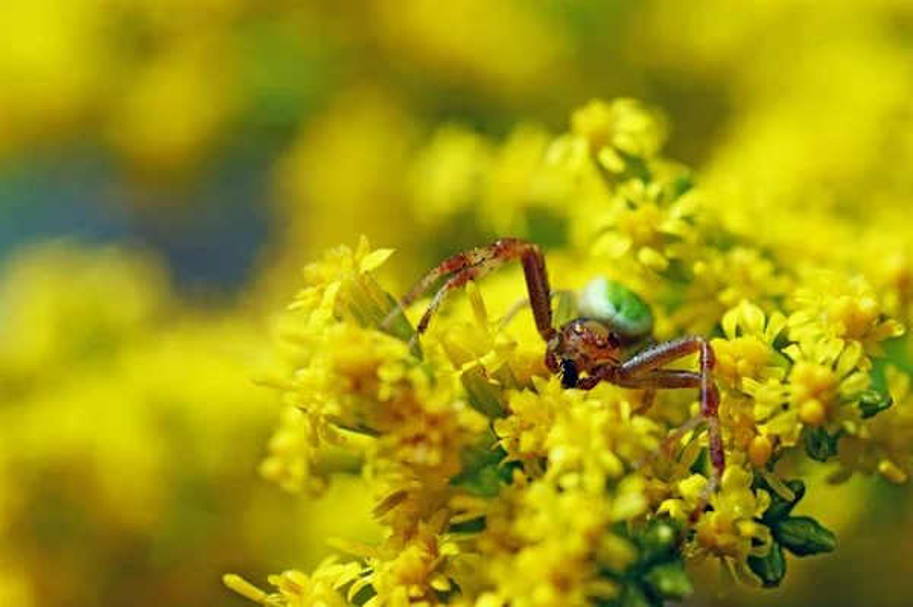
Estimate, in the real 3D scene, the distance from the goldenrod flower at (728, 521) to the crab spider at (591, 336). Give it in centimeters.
Around 1.0 centimeters
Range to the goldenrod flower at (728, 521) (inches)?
Around 2.7 inches
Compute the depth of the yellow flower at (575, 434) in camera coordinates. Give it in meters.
Around 0.068 meters
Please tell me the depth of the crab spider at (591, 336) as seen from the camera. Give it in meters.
Around 0.076 meters
